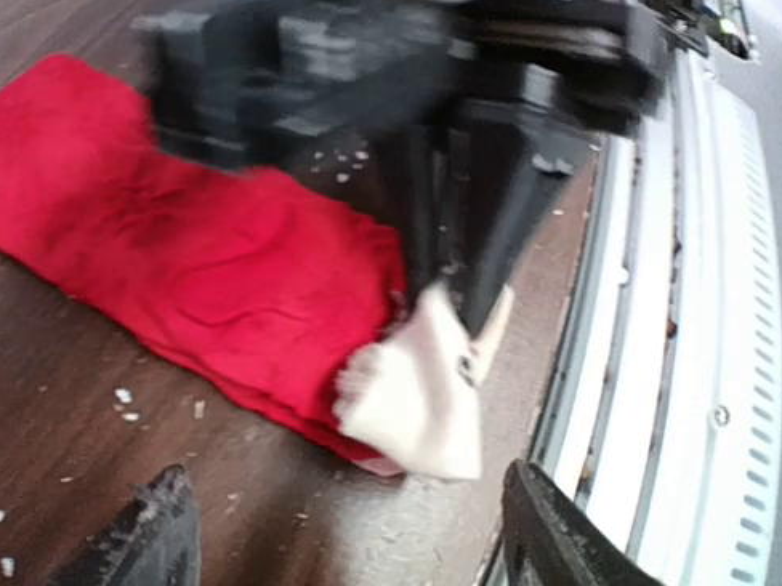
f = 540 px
whats the distance to the red sock seen at (253, 280) from the gripper fingers
A. 0.011m
B. 0.083m
C. 0.021m
D. 0.042m
B. 0.083m
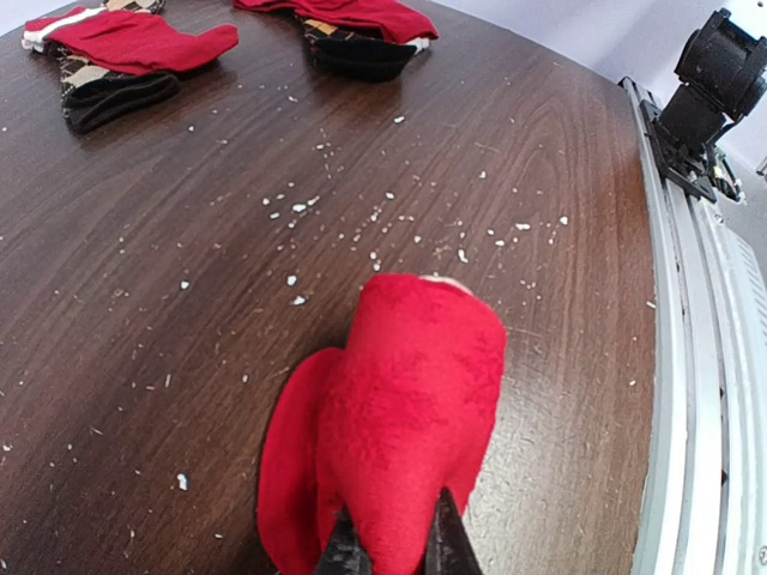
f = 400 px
whats the distance to the red sock seen at (398, 23) from the gripper fingers
A. 0.241m
B. 0.494m
C. 0.345m
C. 0.345m
